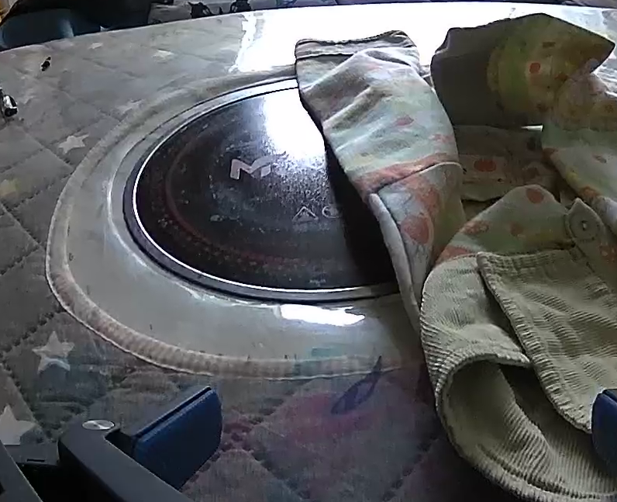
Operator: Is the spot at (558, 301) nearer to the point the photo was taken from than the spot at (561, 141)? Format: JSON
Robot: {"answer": true}
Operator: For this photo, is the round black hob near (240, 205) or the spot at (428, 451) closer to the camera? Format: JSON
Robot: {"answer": "spot at (428, 451)"}
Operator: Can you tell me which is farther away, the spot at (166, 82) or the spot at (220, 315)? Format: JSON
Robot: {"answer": "spot at (166, 82)"}
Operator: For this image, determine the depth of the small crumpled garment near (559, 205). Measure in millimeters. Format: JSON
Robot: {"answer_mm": 246}
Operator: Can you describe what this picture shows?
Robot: A small garment with a patterned fabric and corduroy parts lies on a covered table, partly over a round black glossy panel, with a gripper's jaws at the bottom edge.
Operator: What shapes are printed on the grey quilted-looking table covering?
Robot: It has pale star shapes printed on it.
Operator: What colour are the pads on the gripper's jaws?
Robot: Dark blue
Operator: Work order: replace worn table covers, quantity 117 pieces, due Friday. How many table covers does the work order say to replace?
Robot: 117 pieces
